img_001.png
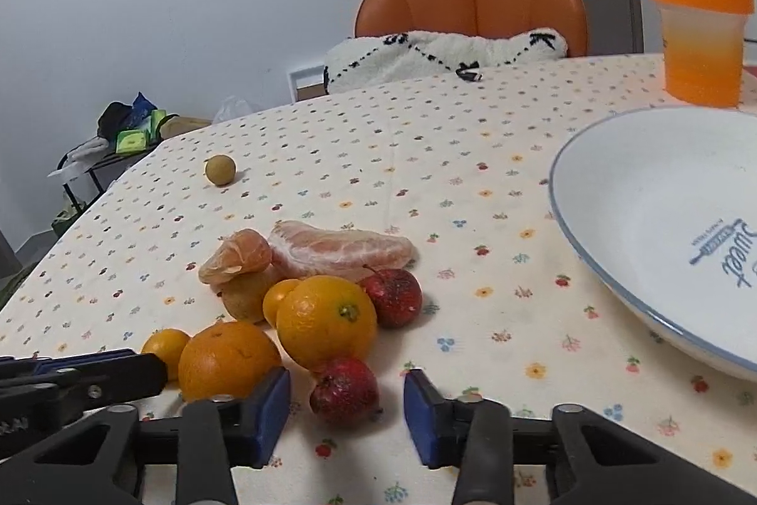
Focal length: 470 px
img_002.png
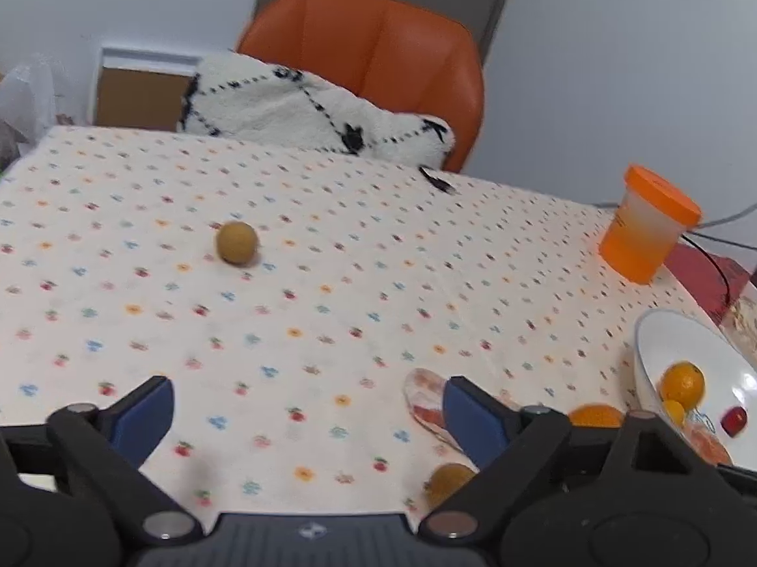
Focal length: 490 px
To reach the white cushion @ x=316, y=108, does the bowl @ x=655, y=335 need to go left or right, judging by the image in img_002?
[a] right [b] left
[b]

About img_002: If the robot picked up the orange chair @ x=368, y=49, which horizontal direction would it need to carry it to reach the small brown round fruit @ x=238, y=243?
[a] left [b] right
[a]

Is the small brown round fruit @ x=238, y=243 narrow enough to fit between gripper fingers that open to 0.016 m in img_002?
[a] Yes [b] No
[b]

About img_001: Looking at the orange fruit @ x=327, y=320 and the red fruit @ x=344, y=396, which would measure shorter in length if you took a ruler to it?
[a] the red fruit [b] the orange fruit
[a]

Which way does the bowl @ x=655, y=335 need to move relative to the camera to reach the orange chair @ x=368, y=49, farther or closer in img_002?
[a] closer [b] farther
[b]

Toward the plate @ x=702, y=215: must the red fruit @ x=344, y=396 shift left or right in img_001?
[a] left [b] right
[b]

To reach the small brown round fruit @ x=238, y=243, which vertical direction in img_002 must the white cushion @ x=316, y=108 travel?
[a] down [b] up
[a]

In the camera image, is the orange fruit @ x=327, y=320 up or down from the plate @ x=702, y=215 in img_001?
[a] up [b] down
[b]

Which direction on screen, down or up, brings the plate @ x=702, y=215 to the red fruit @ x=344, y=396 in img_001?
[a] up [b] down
[b]

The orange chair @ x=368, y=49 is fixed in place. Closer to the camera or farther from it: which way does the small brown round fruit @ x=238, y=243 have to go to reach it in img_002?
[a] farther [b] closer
[a]

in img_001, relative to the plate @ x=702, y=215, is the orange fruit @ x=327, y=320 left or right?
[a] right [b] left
[b]

